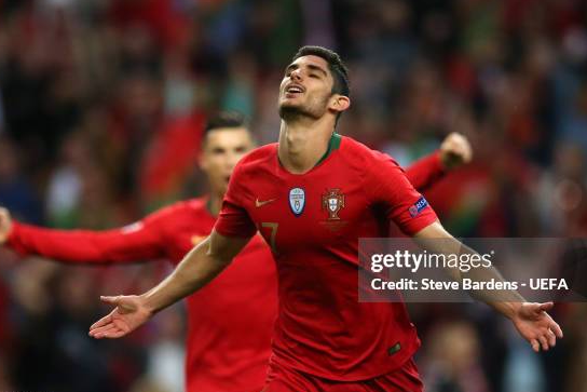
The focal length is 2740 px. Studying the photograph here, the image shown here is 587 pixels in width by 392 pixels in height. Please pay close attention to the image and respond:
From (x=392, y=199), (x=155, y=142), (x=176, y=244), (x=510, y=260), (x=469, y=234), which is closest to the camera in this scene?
(x=392, y=199)

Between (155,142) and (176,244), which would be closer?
(176,244)

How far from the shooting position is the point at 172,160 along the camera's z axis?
28.2 m

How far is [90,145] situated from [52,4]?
13.9 feet

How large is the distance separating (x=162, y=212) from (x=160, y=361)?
715 cm

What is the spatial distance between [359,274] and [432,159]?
10.1 ft

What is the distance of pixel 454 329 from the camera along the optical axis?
21.6 m

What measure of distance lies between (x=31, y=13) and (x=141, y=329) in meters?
8.17

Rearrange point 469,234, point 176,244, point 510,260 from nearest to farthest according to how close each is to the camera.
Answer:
point 176,244
point 510,260
point 469,234

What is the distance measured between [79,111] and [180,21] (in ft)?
8.04

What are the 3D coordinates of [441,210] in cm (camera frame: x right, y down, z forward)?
(135, 13, 2490)

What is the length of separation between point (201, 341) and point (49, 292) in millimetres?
8729

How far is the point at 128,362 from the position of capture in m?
23.7

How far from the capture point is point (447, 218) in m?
24.8

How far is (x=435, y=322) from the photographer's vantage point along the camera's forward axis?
23435 mm

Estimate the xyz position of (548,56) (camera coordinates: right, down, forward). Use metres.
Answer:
(2.60, -1.42, 27.90)

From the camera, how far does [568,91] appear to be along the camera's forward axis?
89.1ft

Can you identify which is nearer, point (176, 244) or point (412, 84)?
point (176, 244)

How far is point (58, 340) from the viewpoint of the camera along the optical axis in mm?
23816

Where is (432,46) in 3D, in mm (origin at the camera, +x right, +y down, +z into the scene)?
(1479, -1588, 29247)

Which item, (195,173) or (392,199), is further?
(195,173)

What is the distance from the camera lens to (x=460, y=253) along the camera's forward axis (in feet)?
41.2

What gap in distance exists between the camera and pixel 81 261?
16502 mm
